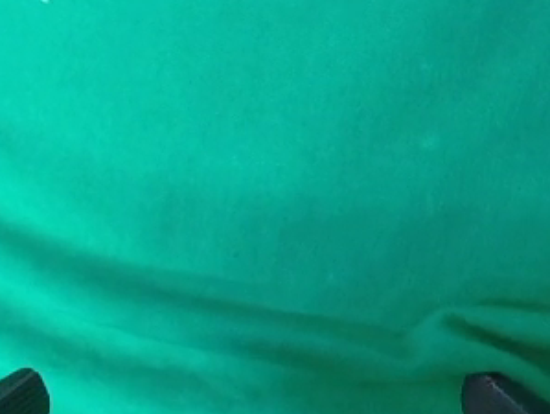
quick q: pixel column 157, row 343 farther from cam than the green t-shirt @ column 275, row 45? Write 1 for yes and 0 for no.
1
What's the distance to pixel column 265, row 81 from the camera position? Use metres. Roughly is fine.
Pixel column 265, row 81 lies at roughly 0.17 metres from the camera.
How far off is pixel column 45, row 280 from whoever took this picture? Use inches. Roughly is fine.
From where the picture was taken, pixel column 45, row 280 is about 9 inches away.
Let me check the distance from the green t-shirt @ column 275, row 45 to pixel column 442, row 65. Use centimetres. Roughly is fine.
The straight-line distance between the green t-shirt @ column 275, row 45 and pixel column 442, row 65 is 4 centimetres.
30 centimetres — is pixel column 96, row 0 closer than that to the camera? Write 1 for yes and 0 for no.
1
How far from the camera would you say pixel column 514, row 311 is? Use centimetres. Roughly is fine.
The z-distance from the camera to pixel column 514, row 311 is 15 centimetres.
